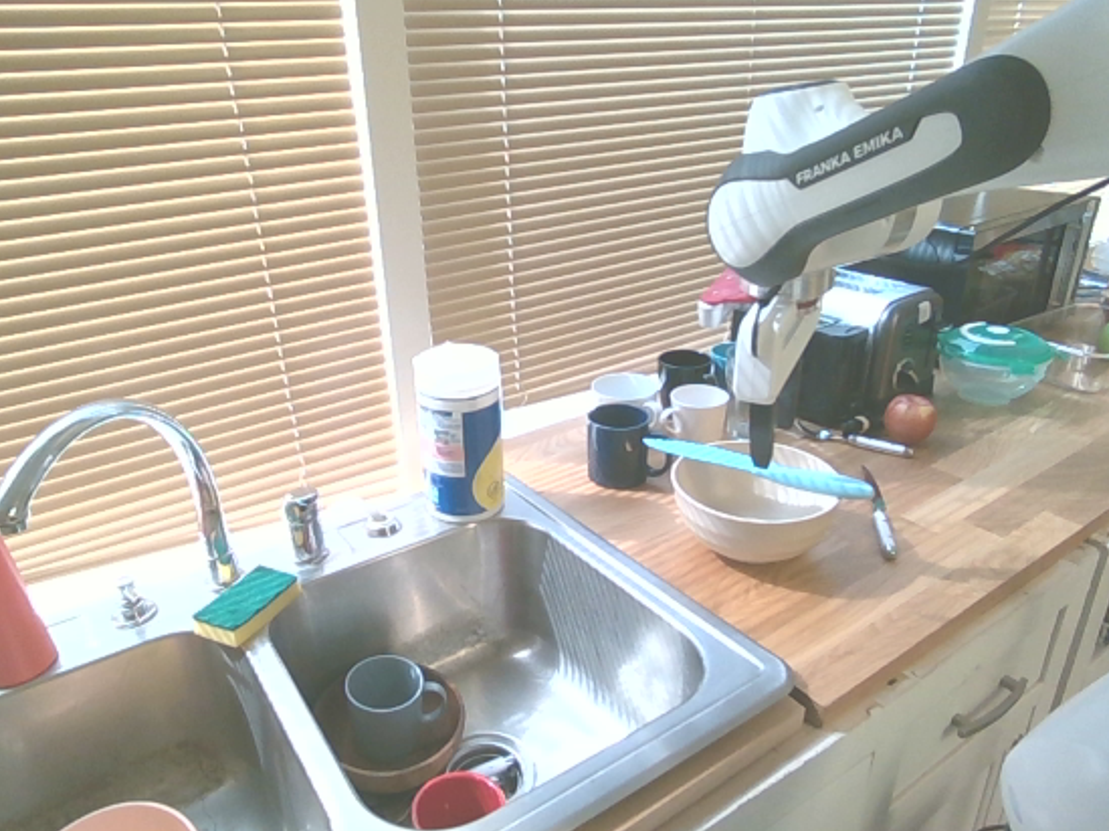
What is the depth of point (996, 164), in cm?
43.0
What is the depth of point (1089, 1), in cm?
40.1
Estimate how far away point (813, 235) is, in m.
0.54
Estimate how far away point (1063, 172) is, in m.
0.43
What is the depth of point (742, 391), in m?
0.71
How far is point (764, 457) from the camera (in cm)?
78.9
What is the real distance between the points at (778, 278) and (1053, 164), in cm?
18.8
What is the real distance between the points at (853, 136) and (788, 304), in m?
0.24
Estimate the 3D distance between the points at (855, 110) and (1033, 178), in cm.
21.8
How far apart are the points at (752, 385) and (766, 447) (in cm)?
10.4
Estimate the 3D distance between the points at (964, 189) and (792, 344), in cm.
29.5
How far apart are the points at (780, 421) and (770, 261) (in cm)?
32.6
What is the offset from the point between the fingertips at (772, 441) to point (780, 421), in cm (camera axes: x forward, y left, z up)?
2.9, -1.9, 2.0
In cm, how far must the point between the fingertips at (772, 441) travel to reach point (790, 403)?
4.8
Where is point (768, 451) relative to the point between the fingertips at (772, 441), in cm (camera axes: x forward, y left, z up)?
-5.0, 2.2, -0.8
